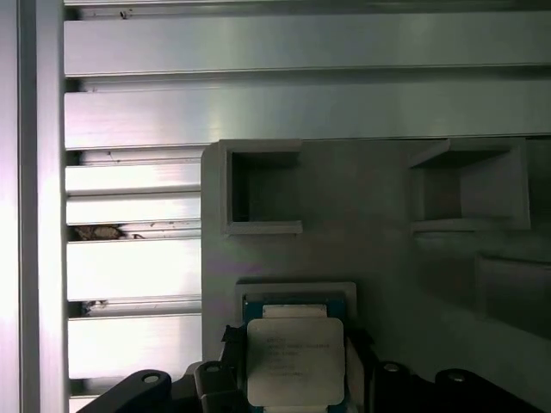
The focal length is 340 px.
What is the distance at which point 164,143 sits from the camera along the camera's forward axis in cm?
18.0

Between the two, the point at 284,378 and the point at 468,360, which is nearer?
the point at 284,378

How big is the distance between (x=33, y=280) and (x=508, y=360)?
251 mm

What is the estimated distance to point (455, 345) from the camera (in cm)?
17.4

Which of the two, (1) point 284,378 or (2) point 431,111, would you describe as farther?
(2) point 431,111

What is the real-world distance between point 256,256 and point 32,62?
161 millimetres

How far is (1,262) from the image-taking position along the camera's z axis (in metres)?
0.175

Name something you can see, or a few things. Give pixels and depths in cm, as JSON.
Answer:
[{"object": "cpu", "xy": [295, 360], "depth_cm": 14.4}, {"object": "shallow square pocket", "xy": [297, 290], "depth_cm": 16.1}]

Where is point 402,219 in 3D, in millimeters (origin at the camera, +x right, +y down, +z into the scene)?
(66, 5, 175)

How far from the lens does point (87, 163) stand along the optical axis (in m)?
0.183

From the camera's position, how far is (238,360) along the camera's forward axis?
0.410ft

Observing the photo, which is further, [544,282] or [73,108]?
[73,108]

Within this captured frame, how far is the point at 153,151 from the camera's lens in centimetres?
18.2

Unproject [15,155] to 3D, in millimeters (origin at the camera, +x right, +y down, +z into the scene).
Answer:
(-138, -29, 178)

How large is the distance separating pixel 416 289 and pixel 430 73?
0.118 meters

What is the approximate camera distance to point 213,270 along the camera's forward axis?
0.172 m

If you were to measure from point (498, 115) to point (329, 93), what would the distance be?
9.4 centimetres

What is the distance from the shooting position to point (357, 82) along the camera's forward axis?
0.186 metres
